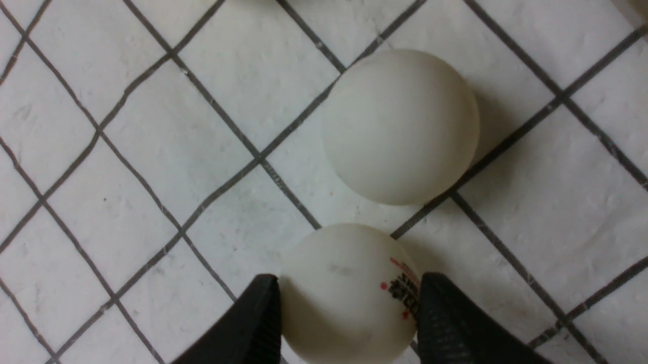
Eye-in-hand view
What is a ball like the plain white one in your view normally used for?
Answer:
It is normally used for playing games such as table tennis.
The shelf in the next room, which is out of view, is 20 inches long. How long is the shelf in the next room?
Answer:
The shelf in the next room is 20 inches long.
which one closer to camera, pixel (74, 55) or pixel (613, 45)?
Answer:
That would be pixel (613, 45).
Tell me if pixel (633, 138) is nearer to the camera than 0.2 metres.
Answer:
Yes
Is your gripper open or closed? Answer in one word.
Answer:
Open
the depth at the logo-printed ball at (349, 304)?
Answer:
0.108 metres from the camera.
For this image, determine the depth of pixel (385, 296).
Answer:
0.110 metres, roughly.
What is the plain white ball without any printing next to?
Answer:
It is next to another white ball that has dark red printing on it.
